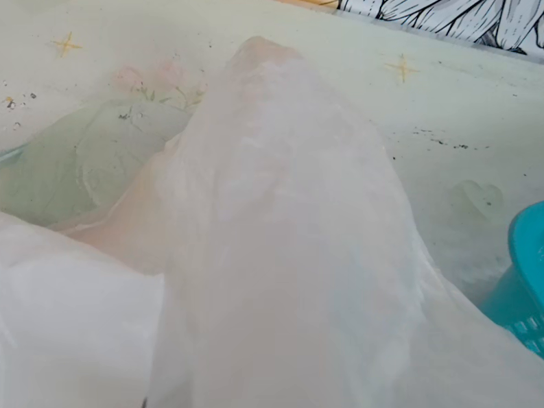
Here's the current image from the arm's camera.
(1) Please compare the point at (5, 142) and the point at (525, 4) and say which is nearer to the camera. Tell me briefly.
Solution: Looks like the point at (5, 142).
(2) What's the camera's distance to the point at (468, 98)? Tell me briefly.
Solution: Close to 49.4 cm.
(3) Which object has the greater depth, the point at (492, 114) or the point at (1, 67)? Tell me briefly.
Solution: My answer is the point at (492, 114).
(4) What distance is the point at (263, 15) from the camera at? Tell me briefly.
Solution: 47.5 cm.
(5) Is the point at (27, 3) nearer than 67 cm to the camera or not? Yes or no?
Solution: yes
(6) How far is the point at (1, 67) away from the point at (263, 15)? Tell me briefly.
Solution: Somewhere around 26.4 cm.
